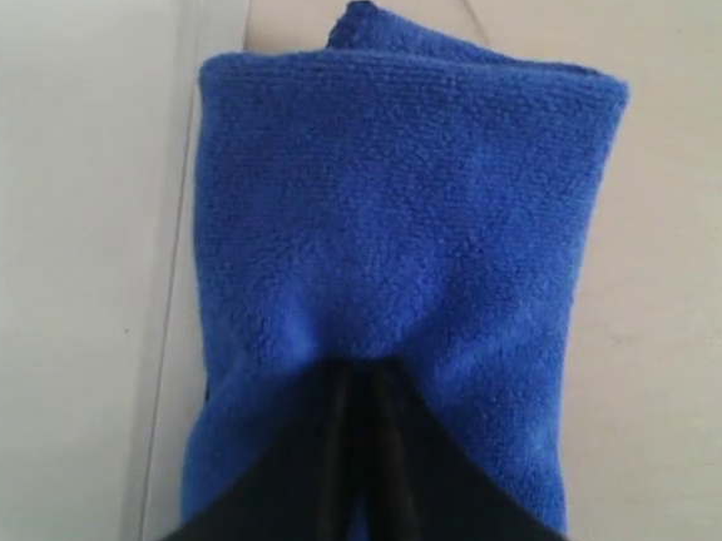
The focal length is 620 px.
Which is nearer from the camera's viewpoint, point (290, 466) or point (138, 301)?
point (290, 466)

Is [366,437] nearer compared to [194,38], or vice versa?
[366,437]

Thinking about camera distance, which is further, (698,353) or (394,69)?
(698,353)

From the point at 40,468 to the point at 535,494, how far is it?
0.101 meters

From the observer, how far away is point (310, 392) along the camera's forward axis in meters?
0.107

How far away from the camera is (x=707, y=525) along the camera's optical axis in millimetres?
164

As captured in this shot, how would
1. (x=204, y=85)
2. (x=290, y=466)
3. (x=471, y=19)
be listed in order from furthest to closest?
1. (x=471, y=19)
2. (x=204, y=85)
3. (x=290, y=466)

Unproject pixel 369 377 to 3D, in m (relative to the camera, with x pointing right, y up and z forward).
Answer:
(0.001, -0.019, 0.109)

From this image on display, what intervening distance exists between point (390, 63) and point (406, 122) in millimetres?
10

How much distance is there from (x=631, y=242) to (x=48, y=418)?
0.481 ft

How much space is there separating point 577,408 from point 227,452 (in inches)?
3.55

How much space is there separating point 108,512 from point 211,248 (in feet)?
0.212

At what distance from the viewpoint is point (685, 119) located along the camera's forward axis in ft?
0.560

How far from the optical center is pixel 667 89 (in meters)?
0.170

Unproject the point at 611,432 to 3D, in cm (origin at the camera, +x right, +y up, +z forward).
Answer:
(6.4, -4.1, 16.0)

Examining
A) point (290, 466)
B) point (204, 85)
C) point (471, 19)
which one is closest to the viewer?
point (290, 466)

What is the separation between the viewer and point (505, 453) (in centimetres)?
11.9

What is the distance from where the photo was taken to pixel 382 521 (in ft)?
0.277

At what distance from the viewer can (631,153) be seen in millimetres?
167

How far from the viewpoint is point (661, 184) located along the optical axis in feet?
0.550

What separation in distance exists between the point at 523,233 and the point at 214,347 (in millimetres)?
62

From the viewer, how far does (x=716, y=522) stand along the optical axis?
0.165m

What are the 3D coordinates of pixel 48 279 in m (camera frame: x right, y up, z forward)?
(-0.067, -0.002, 0.134)
